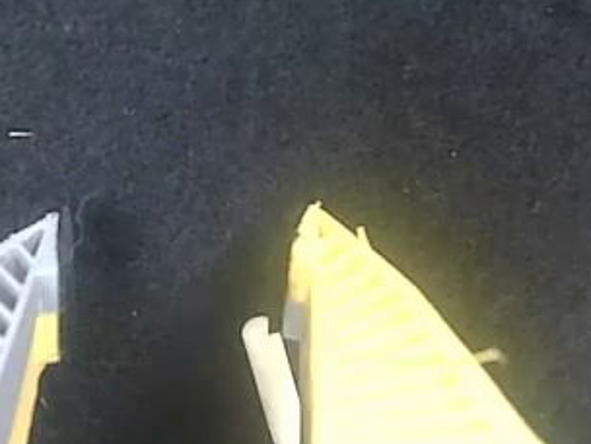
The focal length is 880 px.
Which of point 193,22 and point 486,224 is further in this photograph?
point 486,224

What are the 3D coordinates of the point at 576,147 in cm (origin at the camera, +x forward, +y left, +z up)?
(14.9, -4.4, 1.2)

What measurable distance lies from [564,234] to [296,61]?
5.3 cm

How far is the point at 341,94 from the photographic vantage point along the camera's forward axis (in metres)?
0.14

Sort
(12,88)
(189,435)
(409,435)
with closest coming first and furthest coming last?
1. (409,435)
2. (12,88)
3. (189,435)

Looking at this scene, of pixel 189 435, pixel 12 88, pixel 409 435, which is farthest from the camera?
pixel 189 435

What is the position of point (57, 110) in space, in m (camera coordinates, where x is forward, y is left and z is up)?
(0.122, 0.034, 0.016)

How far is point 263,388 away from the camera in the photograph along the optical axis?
0.465 feet

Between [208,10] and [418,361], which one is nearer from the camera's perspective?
[418,361]

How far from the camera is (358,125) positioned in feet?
0.45

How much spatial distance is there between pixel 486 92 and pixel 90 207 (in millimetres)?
64

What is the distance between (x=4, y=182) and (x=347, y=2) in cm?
5.7

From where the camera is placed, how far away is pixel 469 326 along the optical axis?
0.15m

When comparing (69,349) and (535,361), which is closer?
(69,349)

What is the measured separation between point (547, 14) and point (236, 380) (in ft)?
0.24

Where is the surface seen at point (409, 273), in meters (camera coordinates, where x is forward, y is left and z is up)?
(0.146, -0.018, -0.008)

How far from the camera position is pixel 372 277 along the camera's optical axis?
0.11 metres

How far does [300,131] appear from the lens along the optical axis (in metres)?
0.13

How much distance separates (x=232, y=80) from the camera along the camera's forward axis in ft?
0.42

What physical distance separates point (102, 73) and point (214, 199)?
26 millimetres

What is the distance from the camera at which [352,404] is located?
94 millimetres

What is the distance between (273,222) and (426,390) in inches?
1.81

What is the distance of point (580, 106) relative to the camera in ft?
0.48
